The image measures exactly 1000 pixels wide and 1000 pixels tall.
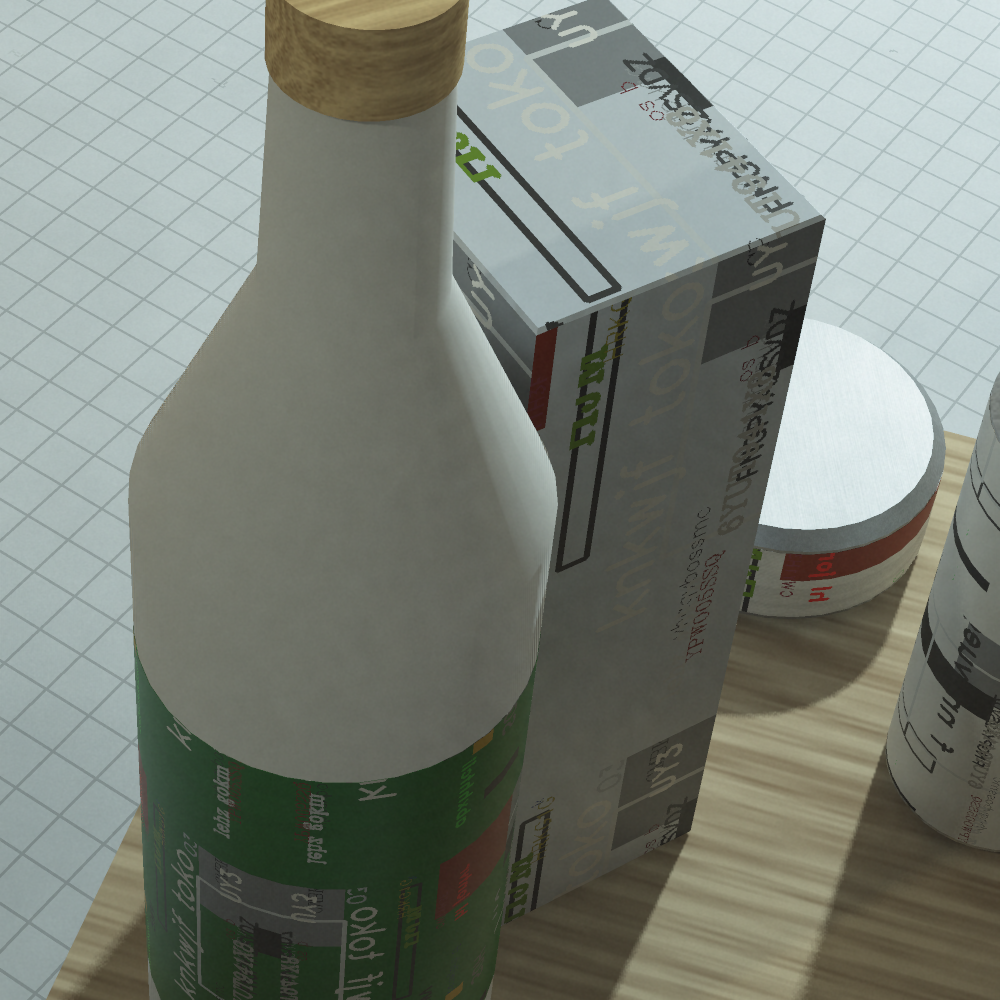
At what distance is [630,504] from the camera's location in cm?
54.4

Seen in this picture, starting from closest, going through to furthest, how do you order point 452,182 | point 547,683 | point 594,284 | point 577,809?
1. point 452,182
2. point 594,284
3. point 547,683
4. point 577,809

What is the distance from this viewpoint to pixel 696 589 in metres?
0.583

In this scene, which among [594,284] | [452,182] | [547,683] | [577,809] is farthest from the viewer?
[577,809]

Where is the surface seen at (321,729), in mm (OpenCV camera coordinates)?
(-31, 40, 472)

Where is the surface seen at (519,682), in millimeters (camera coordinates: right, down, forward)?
(4, 33, 495)

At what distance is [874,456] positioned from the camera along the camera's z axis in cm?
70.5

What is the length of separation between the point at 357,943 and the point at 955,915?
0.621ft

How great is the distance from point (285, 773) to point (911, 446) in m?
0.275

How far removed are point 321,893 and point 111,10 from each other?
0.424 meters

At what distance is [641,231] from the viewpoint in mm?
506

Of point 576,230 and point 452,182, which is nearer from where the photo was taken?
point 452,182

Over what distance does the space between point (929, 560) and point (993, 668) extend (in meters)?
0.115

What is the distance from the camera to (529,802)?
0.607m

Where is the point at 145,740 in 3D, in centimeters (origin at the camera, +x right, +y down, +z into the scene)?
(-6.7, 4.5, 51.4)

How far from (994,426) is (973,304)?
221 mm

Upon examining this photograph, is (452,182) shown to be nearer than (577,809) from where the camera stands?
Yes

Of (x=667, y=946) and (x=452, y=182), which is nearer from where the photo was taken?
(x=452, y=182)

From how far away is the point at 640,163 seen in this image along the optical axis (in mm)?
518

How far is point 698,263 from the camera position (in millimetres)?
501

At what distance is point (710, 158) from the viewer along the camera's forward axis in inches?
20.50

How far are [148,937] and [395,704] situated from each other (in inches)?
5.20

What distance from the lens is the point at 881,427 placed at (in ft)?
2.336
